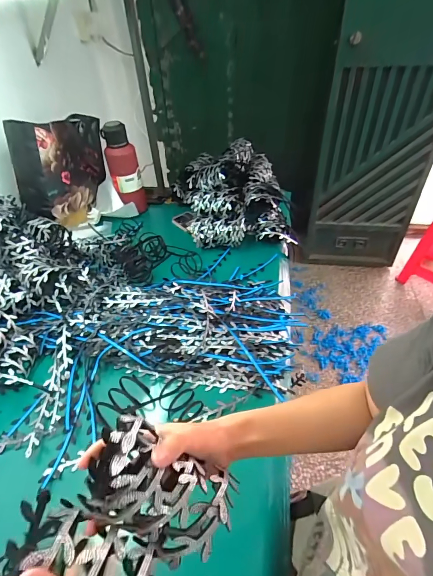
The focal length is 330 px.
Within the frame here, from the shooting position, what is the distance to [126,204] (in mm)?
1090

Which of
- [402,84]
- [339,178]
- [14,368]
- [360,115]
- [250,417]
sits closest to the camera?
[250,417]

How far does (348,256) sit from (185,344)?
1558mm

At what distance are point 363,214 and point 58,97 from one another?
156.3 centimetres

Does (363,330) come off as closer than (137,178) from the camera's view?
No

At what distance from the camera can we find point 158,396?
26.56 inches

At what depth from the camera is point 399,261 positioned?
210.9cm

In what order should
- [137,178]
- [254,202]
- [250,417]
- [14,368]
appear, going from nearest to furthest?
1. [250,417]
2. [14,368]
3. [254,202]
4. [137,178]

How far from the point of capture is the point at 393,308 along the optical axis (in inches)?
69.86

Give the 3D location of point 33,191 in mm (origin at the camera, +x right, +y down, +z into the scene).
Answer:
(-520, -274, 940)

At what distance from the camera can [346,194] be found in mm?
1779

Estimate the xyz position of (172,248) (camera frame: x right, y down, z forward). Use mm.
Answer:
(-128, -116, 968)

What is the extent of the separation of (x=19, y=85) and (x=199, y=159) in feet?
2.341

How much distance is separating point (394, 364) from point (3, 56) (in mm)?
1357

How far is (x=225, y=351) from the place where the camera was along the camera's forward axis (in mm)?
706

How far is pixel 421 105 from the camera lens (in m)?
1.441

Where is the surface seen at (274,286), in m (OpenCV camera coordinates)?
(0.146, -0.003, 0.824)

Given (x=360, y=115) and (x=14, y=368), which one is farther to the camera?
(x=360, y=115)

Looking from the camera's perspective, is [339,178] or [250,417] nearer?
[250,417]

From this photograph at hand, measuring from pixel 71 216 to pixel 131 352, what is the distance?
0.564 meters

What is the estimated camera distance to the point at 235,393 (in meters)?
0.656

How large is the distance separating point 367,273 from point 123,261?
158.5cm

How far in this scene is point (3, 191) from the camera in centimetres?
107.9
